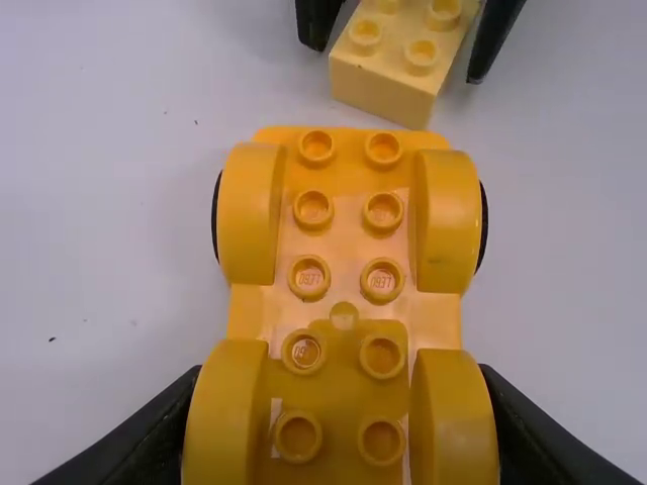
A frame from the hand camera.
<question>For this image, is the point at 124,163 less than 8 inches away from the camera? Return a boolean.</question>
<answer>True</answer>
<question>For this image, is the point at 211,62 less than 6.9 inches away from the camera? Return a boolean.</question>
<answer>True</answer>
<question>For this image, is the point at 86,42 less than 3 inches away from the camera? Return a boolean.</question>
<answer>False</answer>
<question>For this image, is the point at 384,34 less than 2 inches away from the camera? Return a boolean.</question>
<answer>False</answer>
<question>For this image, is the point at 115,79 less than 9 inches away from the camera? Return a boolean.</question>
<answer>True</answer>
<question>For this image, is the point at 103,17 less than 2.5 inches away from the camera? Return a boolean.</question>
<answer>False</answer>
